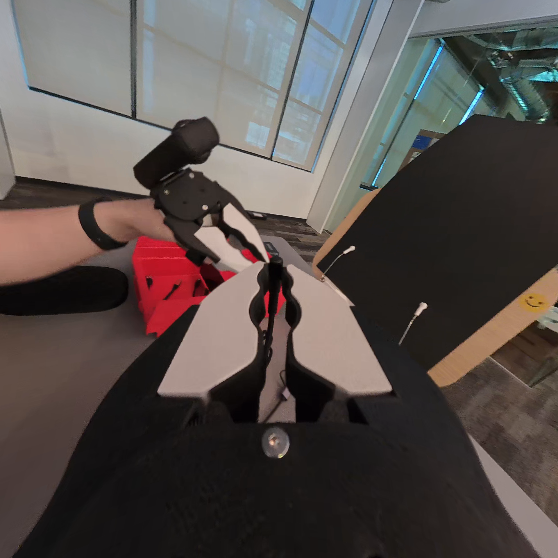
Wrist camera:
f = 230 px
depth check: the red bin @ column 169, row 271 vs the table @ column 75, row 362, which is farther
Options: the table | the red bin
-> the red bin
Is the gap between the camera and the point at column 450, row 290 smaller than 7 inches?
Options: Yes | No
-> No
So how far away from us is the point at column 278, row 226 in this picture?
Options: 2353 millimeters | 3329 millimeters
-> 3329 millimeters
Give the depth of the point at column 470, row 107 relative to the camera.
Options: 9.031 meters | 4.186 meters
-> 4.186 meters
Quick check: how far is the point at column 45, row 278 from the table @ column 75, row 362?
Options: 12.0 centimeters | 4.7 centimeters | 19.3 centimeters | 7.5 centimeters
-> 19.3 centimeters
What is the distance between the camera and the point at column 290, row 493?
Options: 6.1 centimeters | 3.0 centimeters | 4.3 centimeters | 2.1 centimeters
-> 4.3 centimeters
